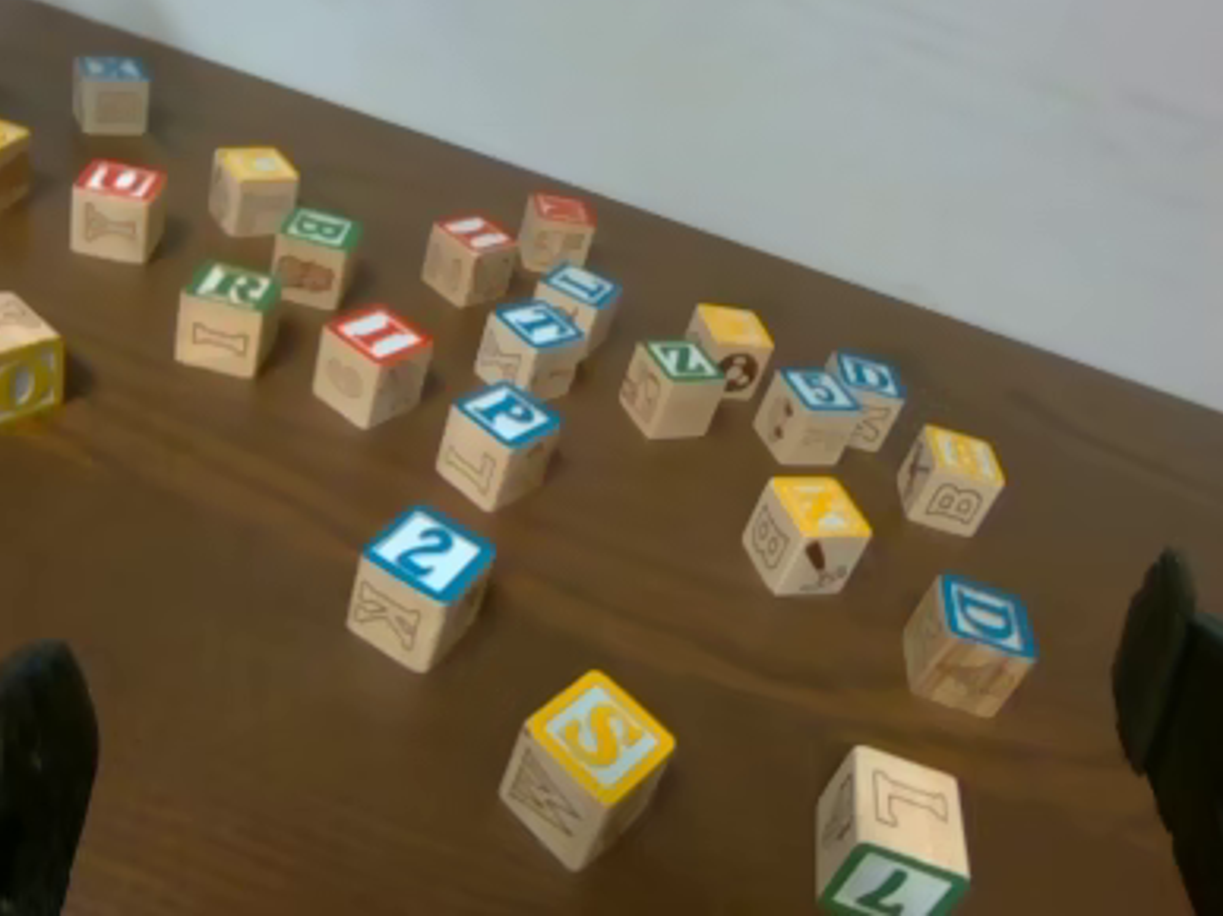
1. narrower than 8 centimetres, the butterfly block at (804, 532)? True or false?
True
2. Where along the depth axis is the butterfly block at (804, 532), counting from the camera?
35.3 centimetres
